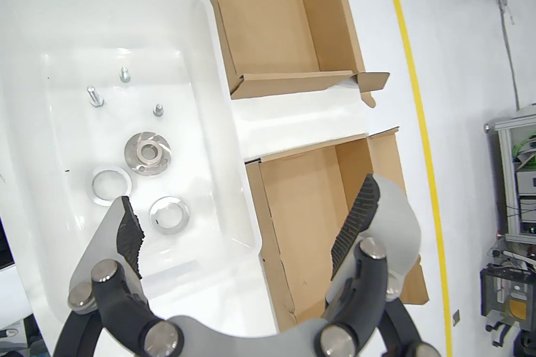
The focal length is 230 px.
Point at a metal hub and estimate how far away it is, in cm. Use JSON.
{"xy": [147, 153], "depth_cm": 30.7}
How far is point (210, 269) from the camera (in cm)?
24.7
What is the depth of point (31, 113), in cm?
25.5
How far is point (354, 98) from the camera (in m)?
0.48
